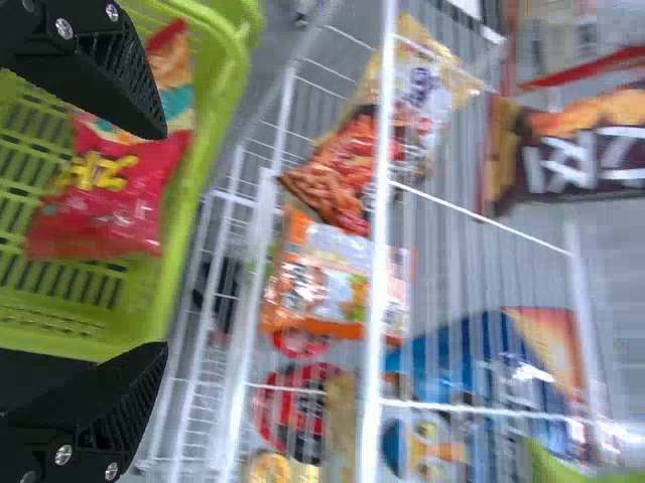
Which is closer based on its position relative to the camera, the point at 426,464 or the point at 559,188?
the point at 559,188

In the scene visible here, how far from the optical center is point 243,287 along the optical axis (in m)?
0.797

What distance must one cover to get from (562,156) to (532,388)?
0.215 m

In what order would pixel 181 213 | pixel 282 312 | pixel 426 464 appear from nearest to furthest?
1. pixel 181 213
2. pixel 426 464
3. pixel 282 312

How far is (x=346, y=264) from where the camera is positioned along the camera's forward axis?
0.530 m

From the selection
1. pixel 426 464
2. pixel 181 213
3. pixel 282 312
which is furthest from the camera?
pixel 282 312

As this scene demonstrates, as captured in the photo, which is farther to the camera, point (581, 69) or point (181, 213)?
point (581, 69)

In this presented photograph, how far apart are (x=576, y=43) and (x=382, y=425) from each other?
45.6 cm

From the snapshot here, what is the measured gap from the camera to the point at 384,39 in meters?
0.364

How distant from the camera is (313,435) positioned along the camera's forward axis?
52.2 cm

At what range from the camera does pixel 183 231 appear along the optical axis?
333 millimetres

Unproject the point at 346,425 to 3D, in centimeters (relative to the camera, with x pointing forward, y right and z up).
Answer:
(47.1, 2.3, -22.2)

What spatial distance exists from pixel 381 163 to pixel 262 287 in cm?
28.6

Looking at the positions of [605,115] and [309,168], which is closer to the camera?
[605,115]

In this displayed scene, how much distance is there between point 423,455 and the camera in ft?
1.358

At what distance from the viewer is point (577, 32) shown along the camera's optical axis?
0.400 meters

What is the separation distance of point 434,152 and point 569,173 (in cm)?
31.4

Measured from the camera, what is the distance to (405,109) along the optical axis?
1.960 feet

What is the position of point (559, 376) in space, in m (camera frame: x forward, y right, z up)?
(0.374, 0.221, -0.131)

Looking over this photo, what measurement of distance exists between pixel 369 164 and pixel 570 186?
0.282 meters

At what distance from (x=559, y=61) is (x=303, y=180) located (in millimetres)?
335

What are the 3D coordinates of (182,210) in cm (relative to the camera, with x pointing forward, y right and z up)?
(32.9, -12.0, 2.4)

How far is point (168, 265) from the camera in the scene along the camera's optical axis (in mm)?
328
